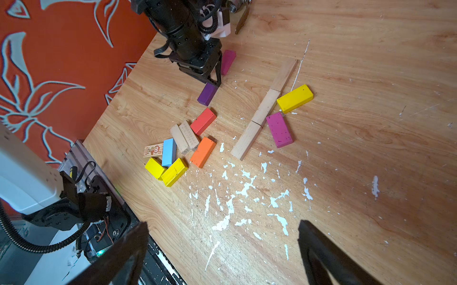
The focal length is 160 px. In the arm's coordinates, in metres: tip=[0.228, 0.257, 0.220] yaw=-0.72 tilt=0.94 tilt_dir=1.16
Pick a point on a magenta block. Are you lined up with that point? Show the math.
Magenta block: at (279, 129)
Where the gripper would land if lowered vertically: (272, 219)
Gap right in the picture ≈ 0.031 m
Gap up in the picture ≈ 0.143 m
Picture right, in the arm's axes = (cos(yaw), sin(yaw)) = (cos(-0.72), sin(-0.72)) = (0.752, -0.659)
Picture up, in the arm's axes = (-sin(yaw), cos(yaw)) = (0.659, 0.752)
Move = gap right · picture right + gap up · picture up = 0.031 · (0.752, -0.659) + 0.143 · (0.659, 0.752) = (0.118, 0.087) m
Goal = tip + move = (0.228, 0.257) + (0.118, 0.087) = (0.346, 0.344) m
Distance to move = √(0.118² + 0.087²) = 0.147 m
Lined up (within 0.02 m)? 0.147 ≥ 0.02, so no
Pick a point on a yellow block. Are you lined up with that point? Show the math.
Yellow block: at (294, 98)
Where the gripper would land if lowered vertically: (272, 219)
Gap right in the picture ≈ 0.067 m
Gap up in the picture ≈ 0.200 m
Picture right, in the arm's axes = (cos(yaw), sin(yaw)) = (cos(-0.72), sin(-0.72)) = (0.752, -0.659)
Picture up, in the arm's axes = (-sin(yaw), cos(yaw)) = (0.659, 0.752)
Move = gap right · picture right + gap up · picture up = 0.067 · (0.752, -0.659) + 0.200 · (0.659, 0.752) = (0.182, 0.106) m
Goal = tip + move = (0.228, 0.257) + (0.182, 0.106) = (0.410, 0.363) m
Distance to move = √(0.182² + 0.106²) = 0.211 m
Lined up (within 0.02 m)? 0.211 ≥ 0.02, so no
